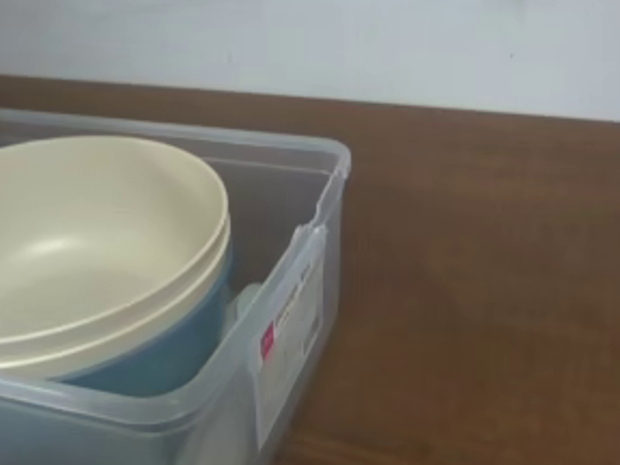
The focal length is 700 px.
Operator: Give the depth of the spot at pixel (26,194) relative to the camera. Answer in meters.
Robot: The depth is 0.380 m.
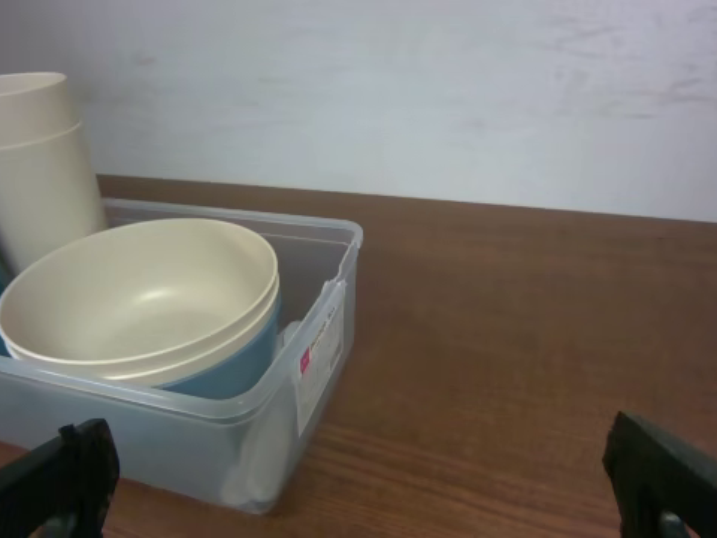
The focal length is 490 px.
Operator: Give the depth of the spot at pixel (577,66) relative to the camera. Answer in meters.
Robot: The depth is 0.511 m.
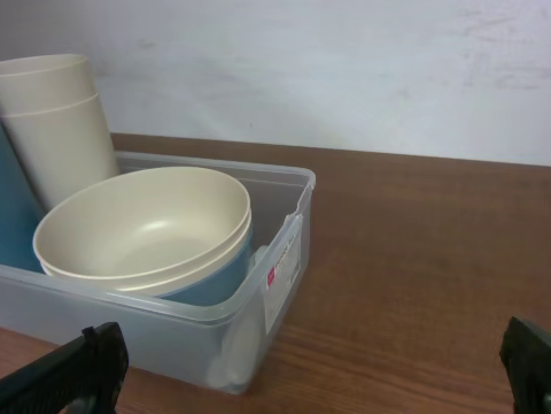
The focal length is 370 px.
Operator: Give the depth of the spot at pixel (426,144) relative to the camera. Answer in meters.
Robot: The depth is 0.577 m.
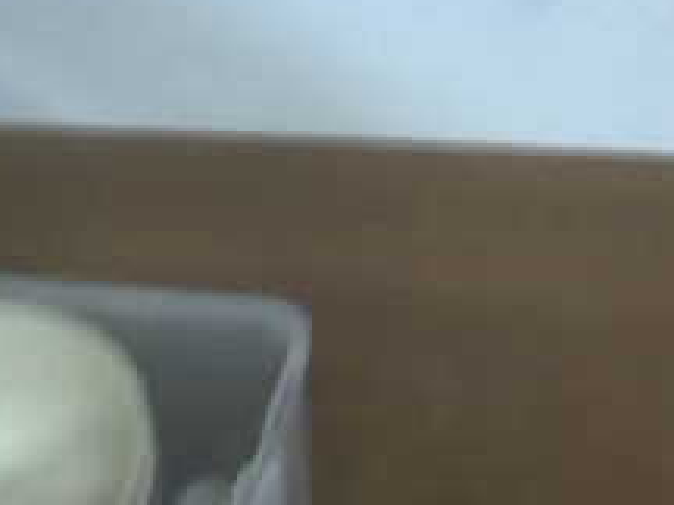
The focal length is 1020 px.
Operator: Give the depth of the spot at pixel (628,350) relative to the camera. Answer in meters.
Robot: The depth is 0.477 m.
